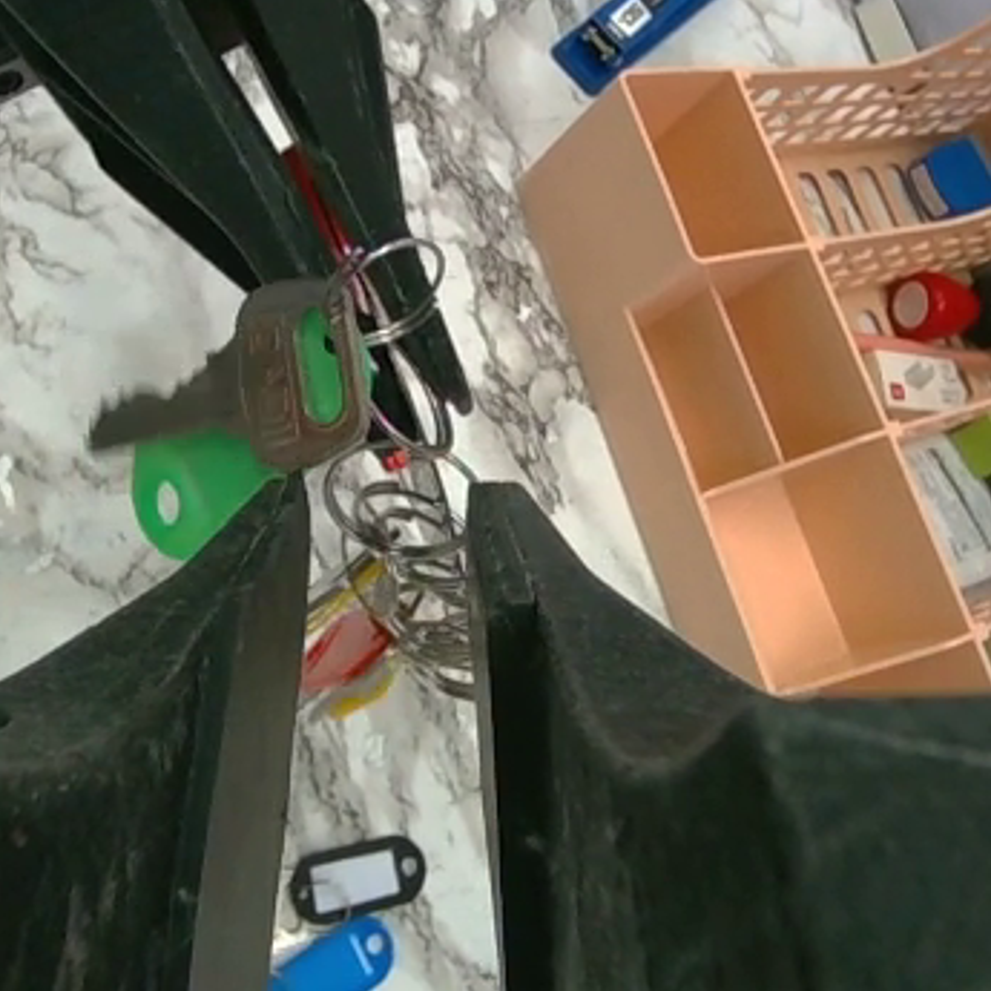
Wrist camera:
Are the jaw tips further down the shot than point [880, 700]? no
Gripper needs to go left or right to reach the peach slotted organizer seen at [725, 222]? right
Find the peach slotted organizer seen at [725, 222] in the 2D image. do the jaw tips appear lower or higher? lower
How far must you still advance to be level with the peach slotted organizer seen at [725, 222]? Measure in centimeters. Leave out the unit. 27.2
